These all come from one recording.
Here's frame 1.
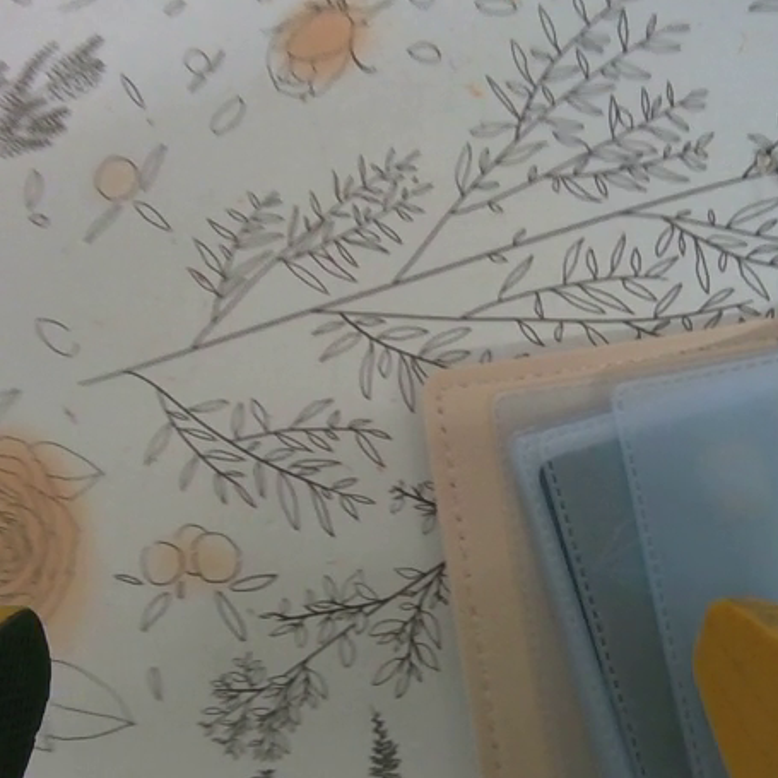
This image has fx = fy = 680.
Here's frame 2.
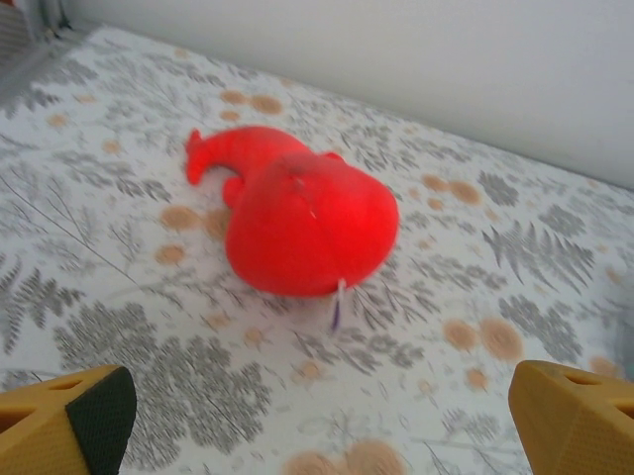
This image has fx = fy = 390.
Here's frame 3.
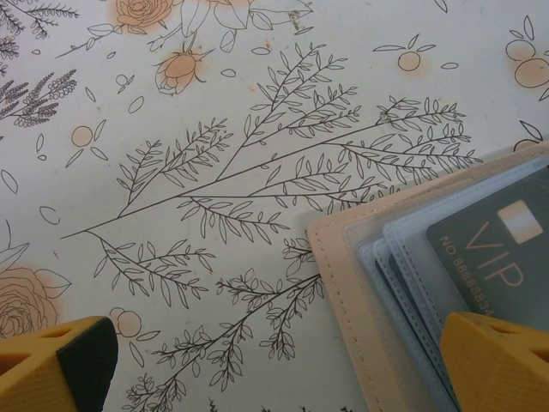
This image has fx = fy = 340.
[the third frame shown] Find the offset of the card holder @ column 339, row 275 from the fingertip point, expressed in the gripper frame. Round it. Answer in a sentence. Using the gripper's own axes, the move from the fingertips to the card holder @ column 339, row 275 is 1 in right, 0 in up and 1 in forward.
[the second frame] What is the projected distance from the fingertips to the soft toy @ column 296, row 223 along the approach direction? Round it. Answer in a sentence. Counting only the direction the gripper points, the soft toy @ column 296, row 223 is ahead of the jaw tips by 6 in.
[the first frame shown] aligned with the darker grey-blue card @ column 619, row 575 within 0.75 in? no
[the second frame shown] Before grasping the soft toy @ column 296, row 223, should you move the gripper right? no
